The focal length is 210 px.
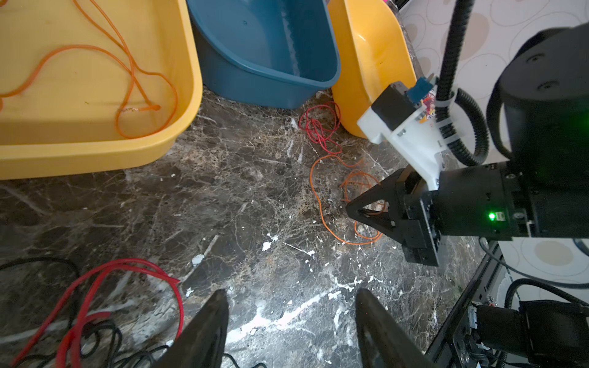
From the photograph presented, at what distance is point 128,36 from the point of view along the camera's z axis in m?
0.180

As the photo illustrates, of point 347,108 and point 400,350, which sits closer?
point 400,350

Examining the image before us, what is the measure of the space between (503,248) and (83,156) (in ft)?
2.819

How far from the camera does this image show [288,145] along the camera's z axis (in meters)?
0.255

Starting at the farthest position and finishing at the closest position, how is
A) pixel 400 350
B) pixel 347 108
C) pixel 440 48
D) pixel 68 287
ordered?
pixel 440 48
pixel 347 108
pixel 68 287
pixel 400 350

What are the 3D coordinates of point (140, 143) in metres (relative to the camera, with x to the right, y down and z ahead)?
(-0.082, -0.020, 0.112)

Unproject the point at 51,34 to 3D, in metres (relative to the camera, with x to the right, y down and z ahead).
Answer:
(-0.178, -0.104, 0.153)

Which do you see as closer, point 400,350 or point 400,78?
point 400,350

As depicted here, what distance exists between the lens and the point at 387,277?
0.967 ft

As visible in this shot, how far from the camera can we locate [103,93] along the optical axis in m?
0.161

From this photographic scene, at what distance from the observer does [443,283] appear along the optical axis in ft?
1.216

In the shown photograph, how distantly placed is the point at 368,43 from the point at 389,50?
0.154 feet

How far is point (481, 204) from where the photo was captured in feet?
0.525

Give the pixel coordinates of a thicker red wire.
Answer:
(133,263)

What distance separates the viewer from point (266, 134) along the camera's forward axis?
242mm

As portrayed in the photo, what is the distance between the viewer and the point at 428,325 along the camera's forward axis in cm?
31.8

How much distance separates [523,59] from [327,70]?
0.551 ft

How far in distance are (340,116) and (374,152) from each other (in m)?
0.091
